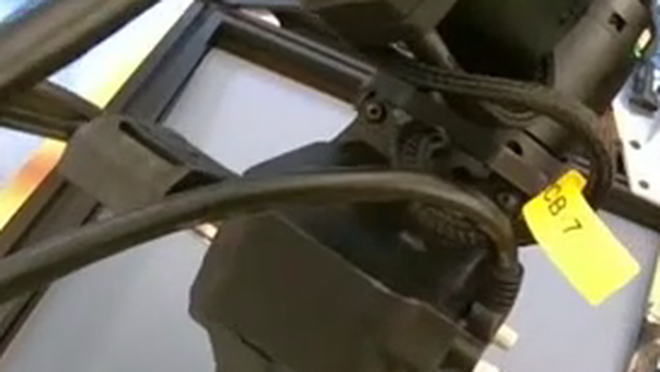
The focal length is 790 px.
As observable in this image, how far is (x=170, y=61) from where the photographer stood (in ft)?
1.45

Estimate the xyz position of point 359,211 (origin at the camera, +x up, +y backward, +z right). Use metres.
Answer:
(-0.006, -0.194, 0.008)

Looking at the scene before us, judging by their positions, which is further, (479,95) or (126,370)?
(126,370)

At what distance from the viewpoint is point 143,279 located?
332 mm

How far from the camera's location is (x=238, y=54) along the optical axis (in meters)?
0.49

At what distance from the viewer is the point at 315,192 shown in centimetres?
17.1

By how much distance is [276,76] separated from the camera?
0.49 metres

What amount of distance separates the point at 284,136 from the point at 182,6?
0.11 meters

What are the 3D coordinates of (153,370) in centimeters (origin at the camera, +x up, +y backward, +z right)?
(-6.8, -29.9, -6.3)

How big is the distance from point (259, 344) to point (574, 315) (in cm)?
25.9

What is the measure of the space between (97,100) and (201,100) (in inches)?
2.47

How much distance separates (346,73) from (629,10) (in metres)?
0.30

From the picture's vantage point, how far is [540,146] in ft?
0.67

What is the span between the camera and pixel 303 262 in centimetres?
18.1

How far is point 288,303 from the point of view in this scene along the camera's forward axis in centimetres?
18.6

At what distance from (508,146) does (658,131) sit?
427mm

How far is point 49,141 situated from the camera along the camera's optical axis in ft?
1.19

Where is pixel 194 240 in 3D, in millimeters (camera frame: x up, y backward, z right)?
(-24, -358, -57)
